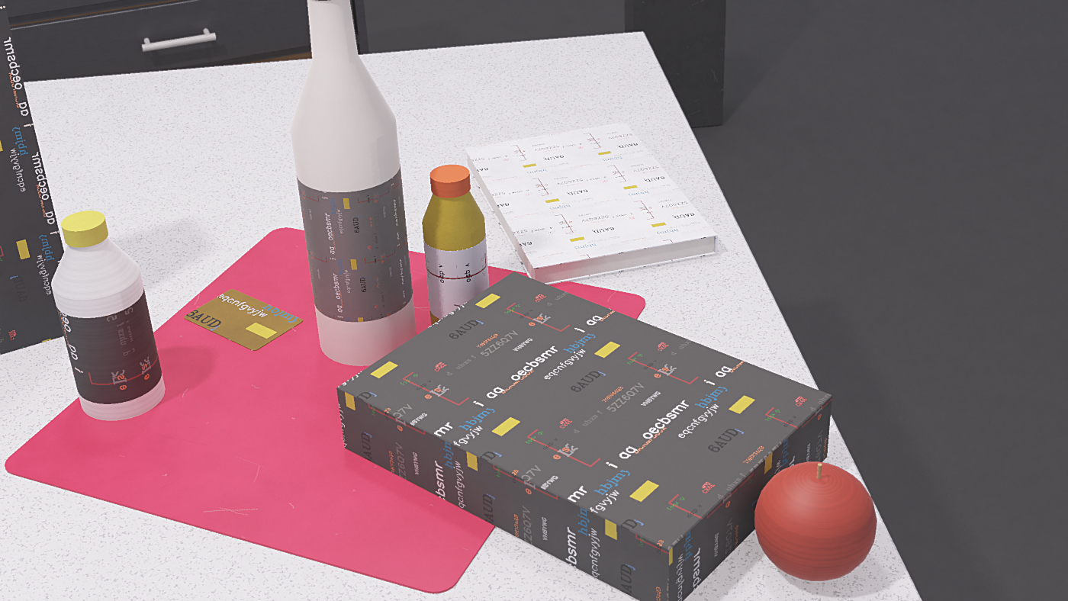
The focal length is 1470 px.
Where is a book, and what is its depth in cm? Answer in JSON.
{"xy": [587, 204], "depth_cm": 129.3}
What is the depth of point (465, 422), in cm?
97.0
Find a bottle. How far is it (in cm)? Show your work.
Position in the image: (106, 322)
Edge pixels: (79, 212), (130, 417)
Apparent size = √((130 − 79)² + (417 − 212)²) = 211 px
Real size ≈ 15.7 cm
Depth = focal length × real size ÷ apparent size = 1470 × 15.7 ÷ 211 = 109.4 cm
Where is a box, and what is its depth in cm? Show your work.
Position in the image: (586, 432)
Edge pixels: (380, 359), (755, 505)
Apparent size = √((755 − 380)² + (505 − 359)²) = 402 px
Real size ≈ 28.3 cm
Depth = focal length × real size ÷ apparent size = 1470 × 28.3 ÷ 402 = 103.5 cm
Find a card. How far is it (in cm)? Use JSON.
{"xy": [243, 319], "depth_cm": 118.7}
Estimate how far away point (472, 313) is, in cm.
108.3
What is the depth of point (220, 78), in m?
1.61
